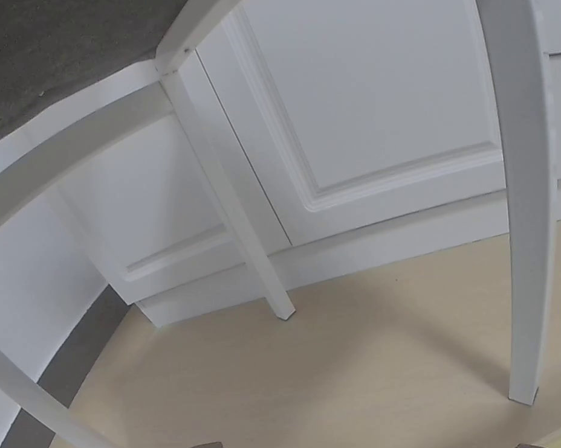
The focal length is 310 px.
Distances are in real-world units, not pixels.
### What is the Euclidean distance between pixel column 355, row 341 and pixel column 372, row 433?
Roughly 5.4 inches.

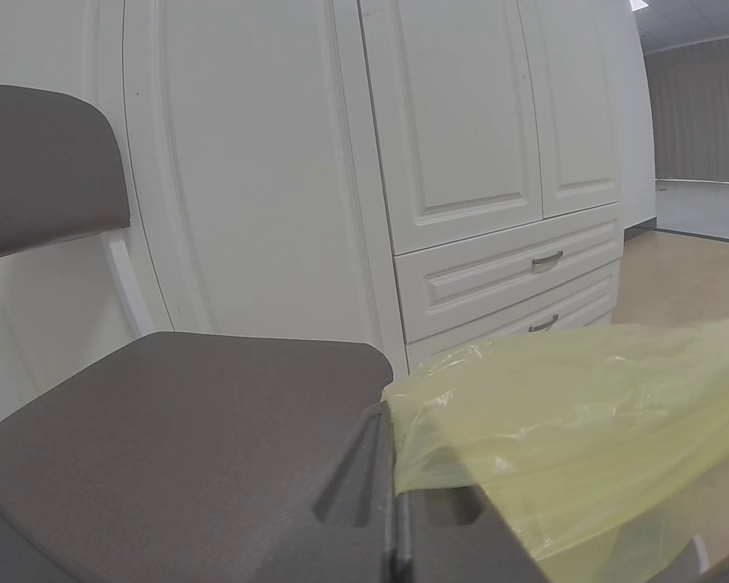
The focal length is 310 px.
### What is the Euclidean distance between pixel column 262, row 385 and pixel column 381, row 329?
Roughly 14.3 inches.

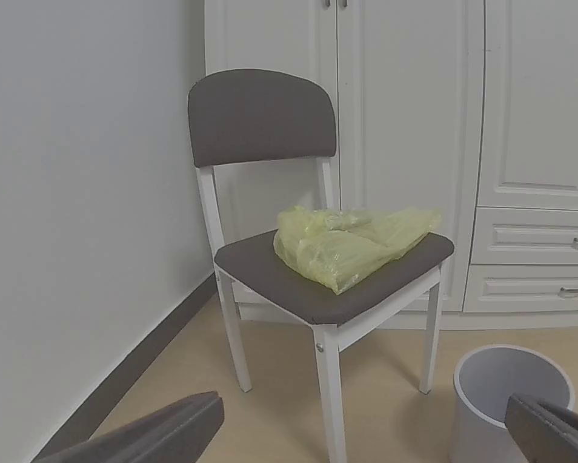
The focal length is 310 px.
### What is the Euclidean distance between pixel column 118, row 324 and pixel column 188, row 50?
Roughly 40.7 inches.

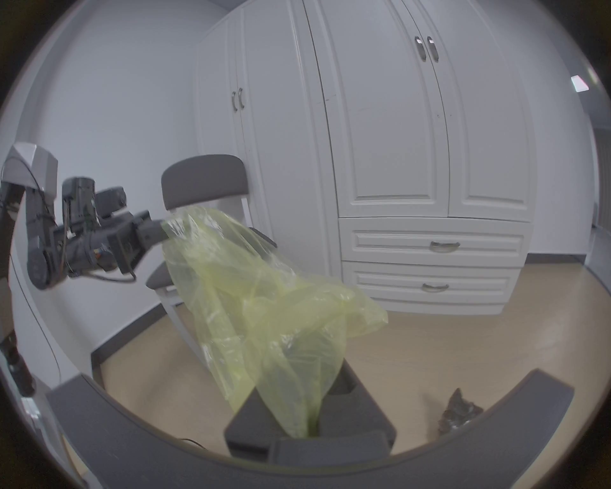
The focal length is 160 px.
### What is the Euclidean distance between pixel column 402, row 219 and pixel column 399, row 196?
Roughly 3.2 inches.

